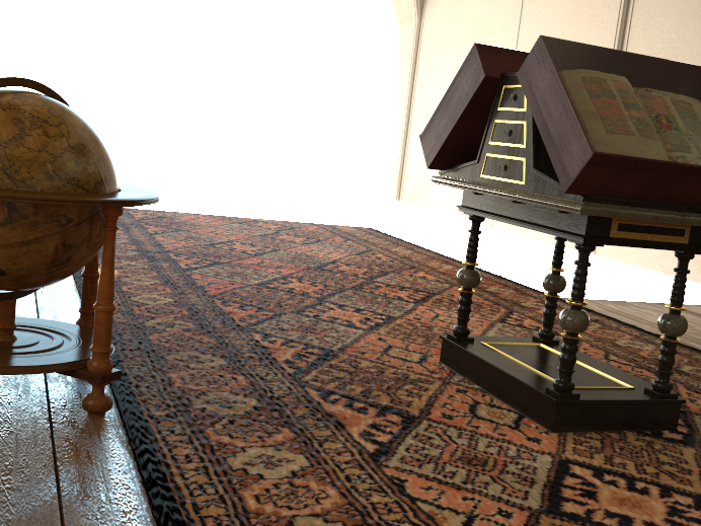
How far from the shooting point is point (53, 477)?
336 cm

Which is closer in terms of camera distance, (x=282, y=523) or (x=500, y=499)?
(x=282, y=523)

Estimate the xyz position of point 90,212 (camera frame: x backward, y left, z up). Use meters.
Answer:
(-4.00, 1.13, 0.22)

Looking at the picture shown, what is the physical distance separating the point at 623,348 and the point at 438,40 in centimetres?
1436

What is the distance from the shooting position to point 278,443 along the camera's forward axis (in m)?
3.90

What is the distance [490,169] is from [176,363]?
80.1 inches

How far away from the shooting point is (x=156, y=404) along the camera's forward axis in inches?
167

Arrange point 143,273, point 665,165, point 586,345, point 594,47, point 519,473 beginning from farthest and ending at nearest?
point 143,273 > point 586,345 > point 594,47 > point 665,165 > point 519,473

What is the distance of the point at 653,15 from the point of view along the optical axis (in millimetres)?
13089

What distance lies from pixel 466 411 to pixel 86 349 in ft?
6.28

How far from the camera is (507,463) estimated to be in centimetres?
394

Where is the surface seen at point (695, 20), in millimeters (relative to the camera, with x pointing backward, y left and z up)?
(-12252, -4789, 3364)

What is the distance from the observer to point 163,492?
3.27 meters

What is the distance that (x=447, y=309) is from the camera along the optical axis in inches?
298

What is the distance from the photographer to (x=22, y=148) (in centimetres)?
380

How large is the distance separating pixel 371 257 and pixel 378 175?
12.5 meters

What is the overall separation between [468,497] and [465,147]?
8.20 feet

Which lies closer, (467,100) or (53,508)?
(53,508)

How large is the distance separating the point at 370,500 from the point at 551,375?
1.88 m

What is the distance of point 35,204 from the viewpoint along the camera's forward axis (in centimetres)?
381

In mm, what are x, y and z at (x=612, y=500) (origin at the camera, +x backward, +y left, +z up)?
(-3630, -1077, -976)

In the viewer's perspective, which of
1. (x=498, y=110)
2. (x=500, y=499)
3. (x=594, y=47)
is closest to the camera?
(x=500, y=499)

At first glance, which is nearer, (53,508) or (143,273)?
(53,508)
